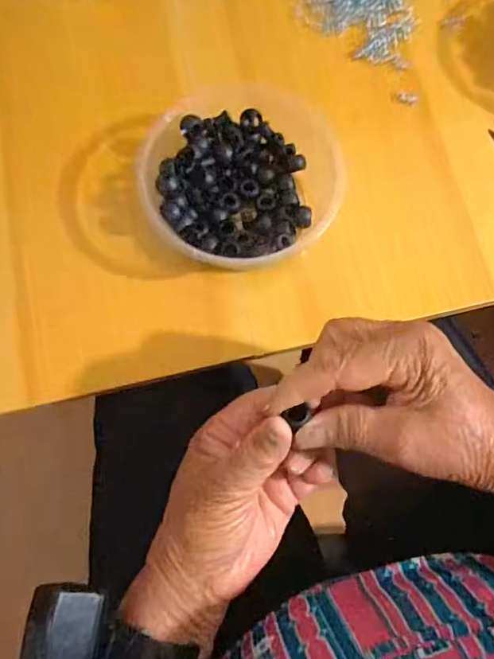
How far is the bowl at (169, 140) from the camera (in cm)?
38.1
